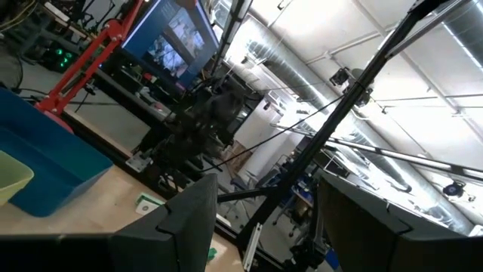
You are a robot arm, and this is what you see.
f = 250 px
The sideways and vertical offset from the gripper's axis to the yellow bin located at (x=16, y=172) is 12.5 inches left and 3.9 inches down.
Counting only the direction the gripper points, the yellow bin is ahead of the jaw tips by 7.6 inches.
